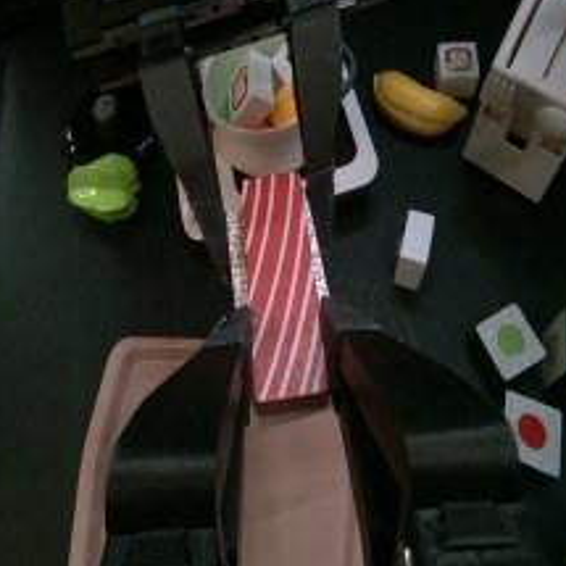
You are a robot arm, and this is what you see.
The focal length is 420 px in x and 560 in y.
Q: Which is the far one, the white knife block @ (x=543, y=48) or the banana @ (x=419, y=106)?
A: The banana.
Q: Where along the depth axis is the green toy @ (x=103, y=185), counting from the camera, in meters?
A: 0.421 m.
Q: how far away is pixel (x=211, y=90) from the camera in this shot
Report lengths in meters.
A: 0.386 m.
